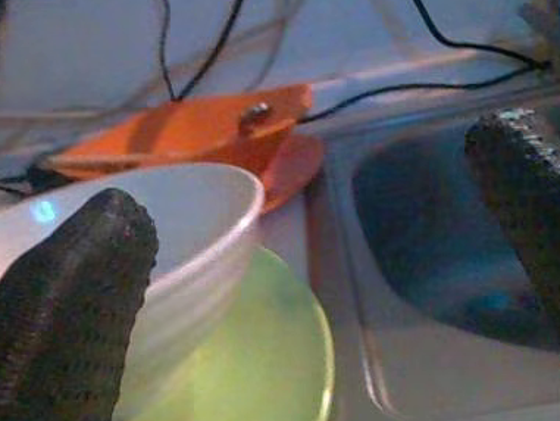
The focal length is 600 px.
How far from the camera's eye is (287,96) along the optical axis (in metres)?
0.502

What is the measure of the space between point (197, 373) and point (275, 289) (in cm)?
6.2

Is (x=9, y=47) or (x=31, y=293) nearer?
(x=31, y=293)

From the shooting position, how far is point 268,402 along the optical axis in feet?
0.758

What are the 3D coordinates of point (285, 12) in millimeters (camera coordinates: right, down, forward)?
(6, -199, 592)

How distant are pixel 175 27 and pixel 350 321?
413 millimetres

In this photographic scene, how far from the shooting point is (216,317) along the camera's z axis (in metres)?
0.250

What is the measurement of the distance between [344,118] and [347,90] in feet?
0.124

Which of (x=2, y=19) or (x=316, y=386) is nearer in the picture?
(x=316, y=386)

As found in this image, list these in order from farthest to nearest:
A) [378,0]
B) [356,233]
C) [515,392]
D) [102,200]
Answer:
[378,0] > [356,233] > [515,392] > [102,200]

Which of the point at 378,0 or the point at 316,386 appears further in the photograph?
the point at 378,0

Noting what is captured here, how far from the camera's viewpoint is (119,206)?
3.83 inches

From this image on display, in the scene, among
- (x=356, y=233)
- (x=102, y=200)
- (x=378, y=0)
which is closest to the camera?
(x=102, y=200)

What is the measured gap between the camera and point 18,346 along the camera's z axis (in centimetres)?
6.5

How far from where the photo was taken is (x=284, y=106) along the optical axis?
0.494 metres

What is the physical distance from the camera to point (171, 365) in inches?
9.53

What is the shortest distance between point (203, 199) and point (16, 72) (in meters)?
0.429

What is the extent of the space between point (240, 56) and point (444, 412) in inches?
18.43

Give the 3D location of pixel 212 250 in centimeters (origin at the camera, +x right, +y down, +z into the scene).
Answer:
(-2.5, 1.5, 22.3)

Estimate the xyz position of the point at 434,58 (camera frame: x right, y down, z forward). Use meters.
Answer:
(0.161, -0.158, 0.610)

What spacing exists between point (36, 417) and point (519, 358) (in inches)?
8.47

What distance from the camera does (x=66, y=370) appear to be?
72 millimetres

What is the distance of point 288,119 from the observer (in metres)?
0.423
